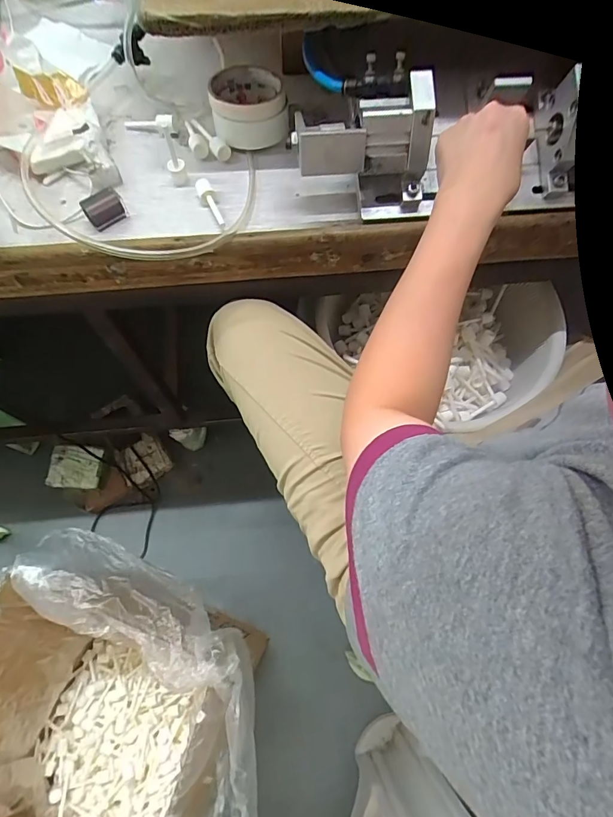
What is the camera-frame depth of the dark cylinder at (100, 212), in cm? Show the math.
Edges: (87, 218), (122, 199)
Actual size across the line of sight ≈ 4.3 cm
Apparent size = √((122 - 87)² + (218 - 199)²) = 40 px
Focal length ≈ 430 px
Depth = focal length × actual size / apparent size = 430 × 4.3 / 40 = 46.2 cm
